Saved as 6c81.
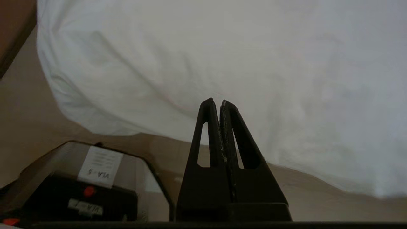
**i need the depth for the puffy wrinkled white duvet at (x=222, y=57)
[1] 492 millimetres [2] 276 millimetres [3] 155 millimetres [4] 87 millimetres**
2

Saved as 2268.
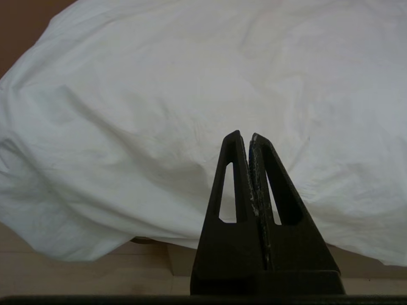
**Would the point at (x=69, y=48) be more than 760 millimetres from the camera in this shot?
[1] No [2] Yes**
1

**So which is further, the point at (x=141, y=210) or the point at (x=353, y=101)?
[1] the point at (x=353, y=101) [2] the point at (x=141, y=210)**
2

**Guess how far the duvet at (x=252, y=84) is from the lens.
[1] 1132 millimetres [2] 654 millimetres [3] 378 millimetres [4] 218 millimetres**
3

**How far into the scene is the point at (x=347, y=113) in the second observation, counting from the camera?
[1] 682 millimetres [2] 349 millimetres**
2

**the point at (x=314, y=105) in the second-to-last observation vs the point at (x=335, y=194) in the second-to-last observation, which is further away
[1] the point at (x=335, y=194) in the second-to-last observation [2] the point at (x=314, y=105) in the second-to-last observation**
1

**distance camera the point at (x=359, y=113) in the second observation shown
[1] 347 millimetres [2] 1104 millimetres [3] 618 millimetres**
1

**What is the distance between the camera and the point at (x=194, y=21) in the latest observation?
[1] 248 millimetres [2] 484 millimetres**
2

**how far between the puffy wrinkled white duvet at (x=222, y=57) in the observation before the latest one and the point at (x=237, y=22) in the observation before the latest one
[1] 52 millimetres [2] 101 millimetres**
1

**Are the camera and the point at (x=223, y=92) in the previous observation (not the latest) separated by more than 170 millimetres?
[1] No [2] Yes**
2

